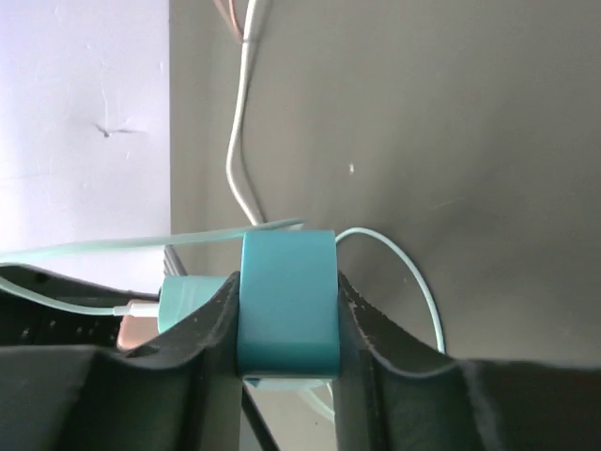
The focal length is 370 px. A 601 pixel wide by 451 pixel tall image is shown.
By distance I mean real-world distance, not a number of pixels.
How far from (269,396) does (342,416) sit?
0.300 m

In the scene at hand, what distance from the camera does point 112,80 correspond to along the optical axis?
0.702m

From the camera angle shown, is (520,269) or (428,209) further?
(428,209)

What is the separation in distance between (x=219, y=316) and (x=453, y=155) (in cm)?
12.9

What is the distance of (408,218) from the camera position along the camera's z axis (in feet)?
0.644

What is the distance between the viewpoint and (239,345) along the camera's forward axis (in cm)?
10.8

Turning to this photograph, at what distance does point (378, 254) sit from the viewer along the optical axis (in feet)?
0.719

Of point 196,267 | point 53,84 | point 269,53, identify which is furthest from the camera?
point 53,84

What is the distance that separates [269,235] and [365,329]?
0.051 m

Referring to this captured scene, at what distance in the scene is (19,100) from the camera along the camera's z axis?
64.8cm

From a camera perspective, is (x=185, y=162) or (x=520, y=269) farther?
(x=185, y=162)

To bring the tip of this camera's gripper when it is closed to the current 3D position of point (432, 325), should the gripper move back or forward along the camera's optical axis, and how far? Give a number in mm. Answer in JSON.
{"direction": "forward", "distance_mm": 38}

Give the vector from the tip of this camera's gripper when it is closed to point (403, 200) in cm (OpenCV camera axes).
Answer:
(5.9, -3.5, 5.0)

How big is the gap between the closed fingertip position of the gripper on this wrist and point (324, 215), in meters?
0.123

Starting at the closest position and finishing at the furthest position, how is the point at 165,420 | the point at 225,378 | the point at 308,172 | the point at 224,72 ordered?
the point at 165,420, the point at 225,378, the point at 308,172, the point at 224,72

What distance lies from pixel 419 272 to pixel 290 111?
0.172 metres

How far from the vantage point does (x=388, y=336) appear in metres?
0.087

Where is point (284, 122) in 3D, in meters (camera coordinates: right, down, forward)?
(-0.014, -0.089, 0.310)

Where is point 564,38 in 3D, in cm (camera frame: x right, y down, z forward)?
(9.1, -6.6, 12.6)

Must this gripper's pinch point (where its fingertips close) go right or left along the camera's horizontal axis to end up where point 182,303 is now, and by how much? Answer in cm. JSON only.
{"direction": "left", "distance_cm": 4.9}

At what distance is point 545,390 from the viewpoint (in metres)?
0.032

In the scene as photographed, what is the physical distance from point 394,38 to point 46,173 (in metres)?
0.748

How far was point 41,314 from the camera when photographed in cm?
23.1

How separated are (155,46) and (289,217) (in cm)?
59.7

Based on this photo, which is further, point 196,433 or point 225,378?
point 225,378

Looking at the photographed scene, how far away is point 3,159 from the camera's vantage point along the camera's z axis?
66.8 centimetres

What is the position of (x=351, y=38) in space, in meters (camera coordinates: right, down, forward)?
(0.031, -0.117, 0.224)
